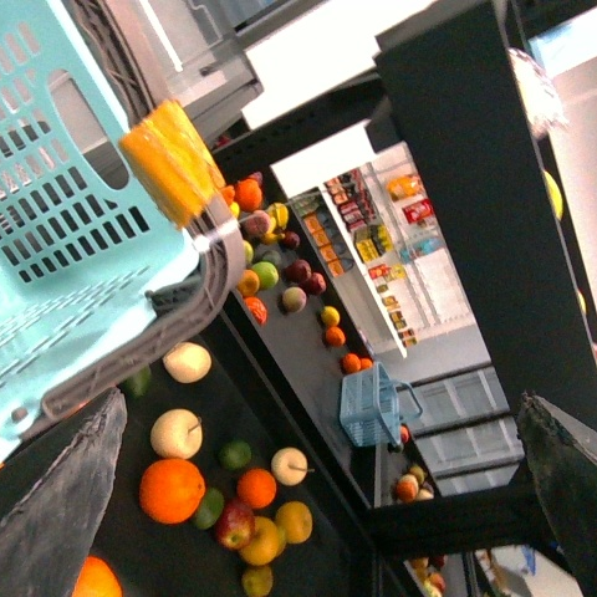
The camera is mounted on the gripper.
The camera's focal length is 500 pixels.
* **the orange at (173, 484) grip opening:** 9.8 cm
